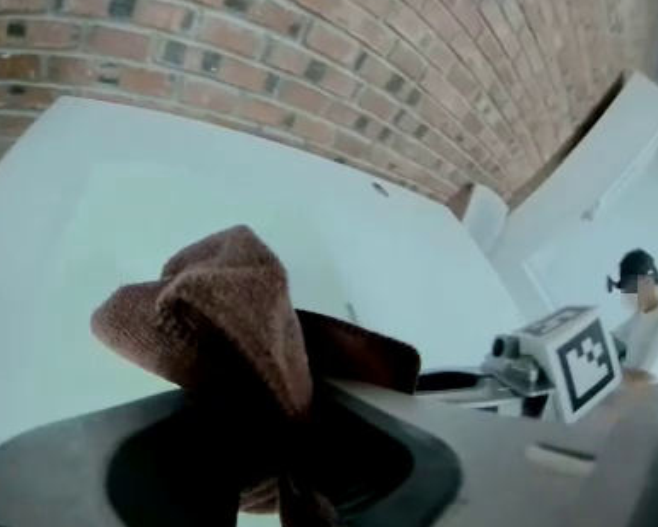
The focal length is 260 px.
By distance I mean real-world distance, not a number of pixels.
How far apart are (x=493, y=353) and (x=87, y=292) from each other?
14.65 inches

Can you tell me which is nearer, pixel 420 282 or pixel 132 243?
pixel 132 243

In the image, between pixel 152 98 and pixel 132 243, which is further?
pixel 152 98

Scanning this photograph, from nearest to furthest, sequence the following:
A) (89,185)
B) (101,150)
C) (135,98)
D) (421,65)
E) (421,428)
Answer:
(421,428)
(89,185)
(101,150)
(135,98)
(421,65)

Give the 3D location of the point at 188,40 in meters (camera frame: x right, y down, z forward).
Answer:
(-0.214, -0.372, 0.297)

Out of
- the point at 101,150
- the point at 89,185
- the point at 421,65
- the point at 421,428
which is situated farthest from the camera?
the point at 421,65

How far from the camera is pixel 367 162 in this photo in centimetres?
70.4

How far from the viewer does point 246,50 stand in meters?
0.354

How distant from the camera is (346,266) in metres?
0.403

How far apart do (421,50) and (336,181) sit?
1.192ft

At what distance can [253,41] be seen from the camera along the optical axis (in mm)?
346

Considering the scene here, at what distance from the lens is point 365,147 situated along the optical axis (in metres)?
0.655

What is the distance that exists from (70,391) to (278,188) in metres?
0.396

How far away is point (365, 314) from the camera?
36.4cm

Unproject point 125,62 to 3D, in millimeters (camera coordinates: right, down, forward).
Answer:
(-321, -340, 271)

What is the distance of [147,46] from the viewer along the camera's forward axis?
272mm

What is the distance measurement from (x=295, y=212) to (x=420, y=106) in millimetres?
479

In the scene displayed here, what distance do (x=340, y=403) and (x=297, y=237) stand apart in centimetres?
30.9

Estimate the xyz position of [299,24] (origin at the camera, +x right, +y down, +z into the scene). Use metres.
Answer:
(-0.034, -0.421, 0.352)

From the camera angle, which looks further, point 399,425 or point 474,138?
point 474,138

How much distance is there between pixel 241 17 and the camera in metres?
0.305

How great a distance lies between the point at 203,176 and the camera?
33.5 centimetres

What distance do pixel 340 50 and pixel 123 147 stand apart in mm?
432
